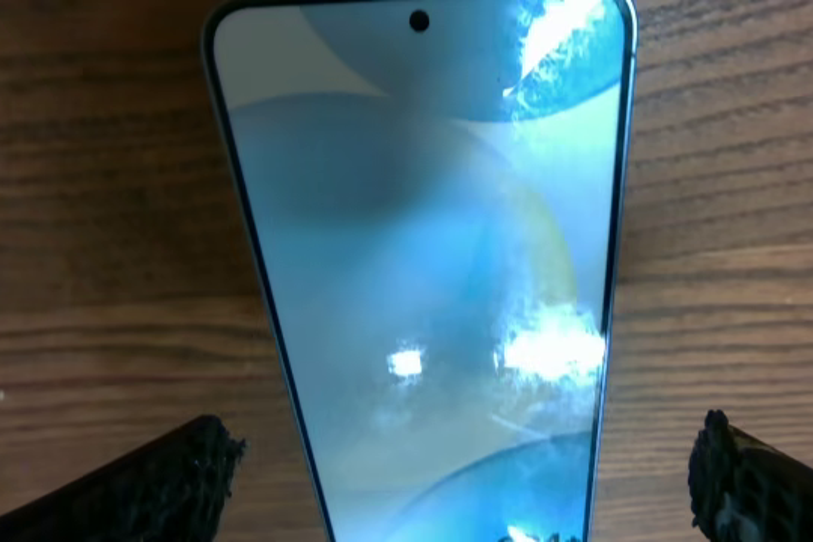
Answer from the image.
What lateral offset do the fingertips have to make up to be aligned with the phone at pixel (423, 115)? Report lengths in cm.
0.7 left
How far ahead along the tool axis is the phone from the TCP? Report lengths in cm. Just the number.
1.9
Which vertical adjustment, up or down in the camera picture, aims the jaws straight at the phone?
up
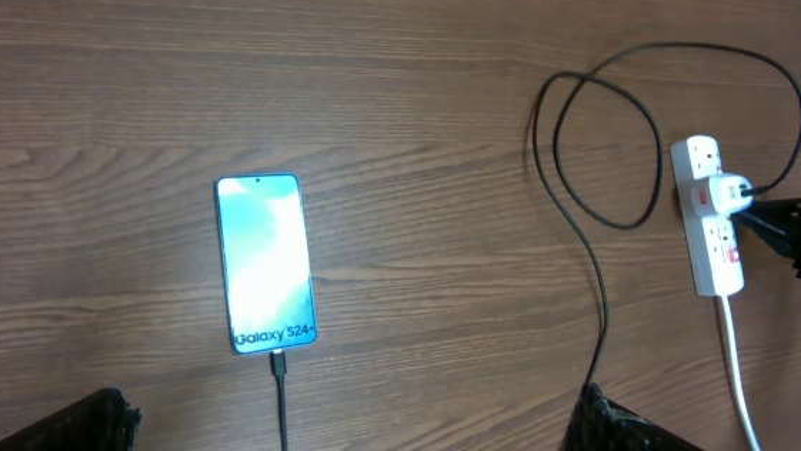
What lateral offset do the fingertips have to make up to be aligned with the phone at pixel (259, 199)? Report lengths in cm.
8.8 left
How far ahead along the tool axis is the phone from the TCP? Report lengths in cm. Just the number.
32.3
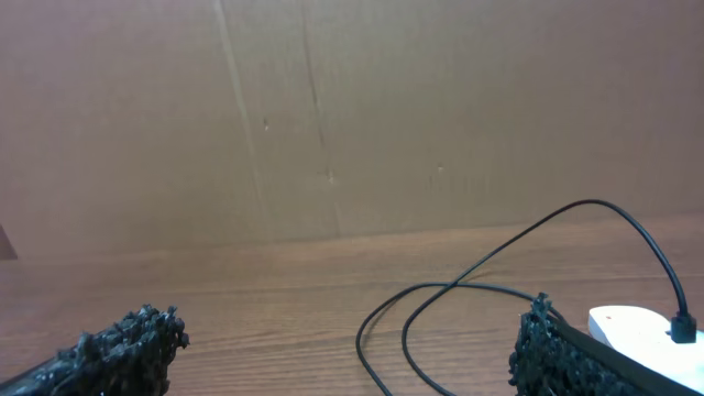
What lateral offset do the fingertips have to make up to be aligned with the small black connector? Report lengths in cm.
24.7 right
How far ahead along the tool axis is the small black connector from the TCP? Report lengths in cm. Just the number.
12.9
